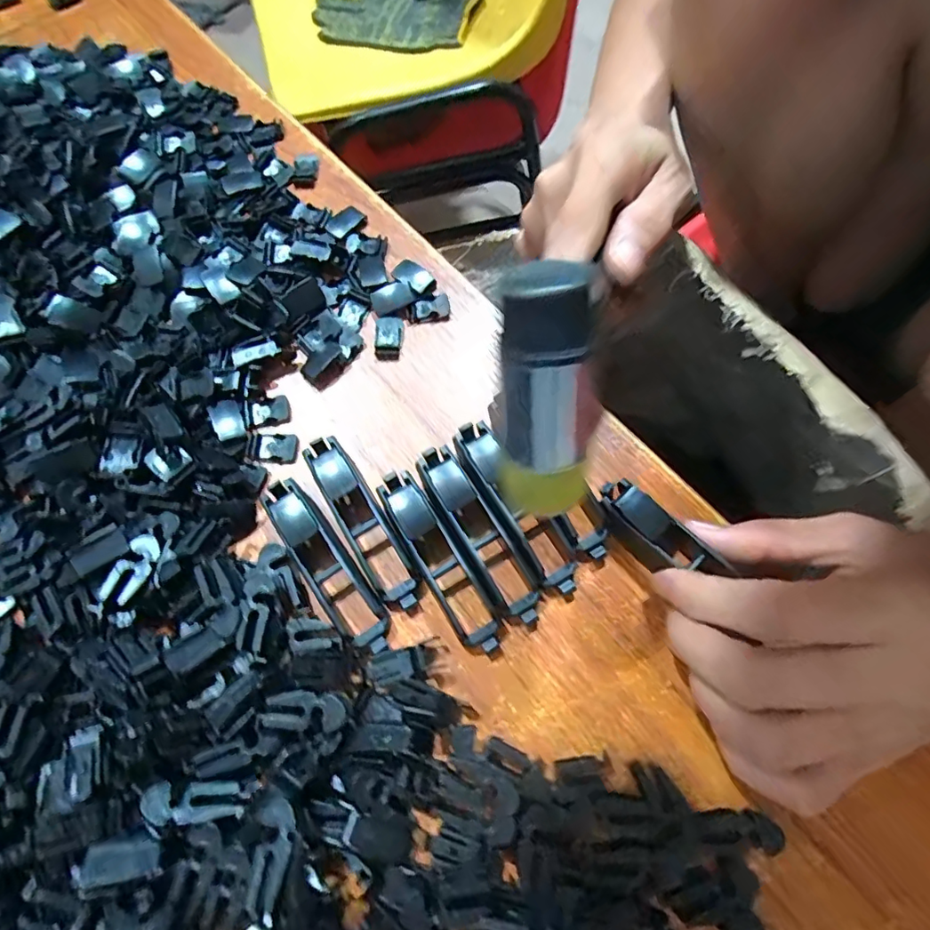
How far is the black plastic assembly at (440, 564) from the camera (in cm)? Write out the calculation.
Edge pixels: (388, 475), (494, 652)
Physical size ≈ 7.9 cm
Size in the image = √((494 − 388)² + (652 − 475)²) = 206 px
Focal length ≈ 540 px
Depth = focal length × physical size / size in the image = 540 × 7.9 / 206 = 20.7 cm
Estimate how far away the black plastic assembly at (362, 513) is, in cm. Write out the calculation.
Edge pixels: (312, 442), (413, 607)
Physical size ≈ 7.5 cm
Size in the image = √((413 − 312)² + (607 − 442)²) = 193 px
Depth = focal length × physical size / size in the image = 540 × 7.5 / 193 = 21.0 cm
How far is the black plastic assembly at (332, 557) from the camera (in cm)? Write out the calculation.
Edge pixels: (272, 484), (380, 649)
Physical size ≈ 7.5 cm
Size in the image = √((380 − 272)² + (649 − 484)²) = 197 px
Depth = focal length × physical size / size in the image = 540 × 7.5 / 197 = 20.6 cm
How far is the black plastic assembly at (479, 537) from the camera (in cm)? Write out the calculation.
Edge pixels: (424, 453), (534, 624)
Physical size ≈ 7.9 cm
Size in the image = √((534 − 424)² + (624 − 453)²) = 203 px
Depth = focal length × physical size / size in the image = 540 × 7.9 / 203 = 21.0 cm
